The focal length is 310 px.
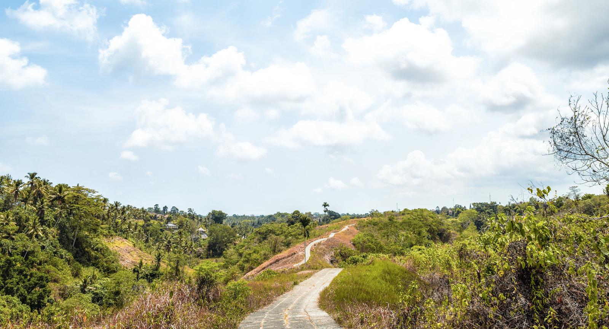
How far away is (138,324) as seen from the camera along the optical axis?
808cm

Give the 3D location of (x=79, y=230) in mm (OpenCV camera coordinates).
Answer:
(-53664, 15813, 73188)

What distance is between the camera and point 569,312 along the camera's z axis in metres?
5.53

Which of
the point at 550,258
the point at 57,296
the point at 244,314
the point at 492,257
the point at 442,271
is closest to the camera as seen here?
the point at 550,258

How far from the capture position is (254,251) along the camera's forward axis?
6562 cm

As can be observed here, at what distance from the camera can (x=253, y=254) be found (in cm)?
6119

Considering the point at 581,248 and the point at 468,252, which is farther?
the point at 468,252

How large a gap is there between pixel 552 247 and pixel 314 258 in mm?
39917

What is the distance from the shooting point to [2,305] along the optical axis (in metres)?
37.1

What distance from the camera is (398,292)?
1962 cm

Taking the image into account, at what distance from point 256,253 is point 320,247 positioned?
1830cm

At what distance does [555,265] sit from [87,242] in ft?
298

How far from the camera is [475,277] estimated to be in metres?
7.36

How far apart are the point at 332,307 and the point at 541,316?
9.54 metres

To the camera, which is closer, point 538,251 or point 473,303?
point 538,251

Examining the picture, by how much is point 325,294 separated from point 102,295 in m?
50.6

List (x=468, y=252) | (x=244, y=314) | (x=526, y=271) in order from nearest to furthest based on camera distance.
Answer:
1. (x=526, y=271)
2. (x=468, y=252)
3. (x=244, y=314)

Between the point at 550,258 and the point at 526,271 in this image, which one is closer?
the point at 550,258

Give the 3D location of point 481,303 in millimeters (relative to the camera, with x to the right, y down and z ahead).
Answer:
(3651, 2871, 6316)

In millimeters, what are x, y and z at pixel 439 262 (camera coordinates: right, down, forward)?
(7704, 5591, 17453)

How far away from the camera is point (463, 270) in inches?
354

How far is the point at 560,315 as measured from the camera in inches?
219

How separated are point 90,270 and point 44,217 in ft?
52.6
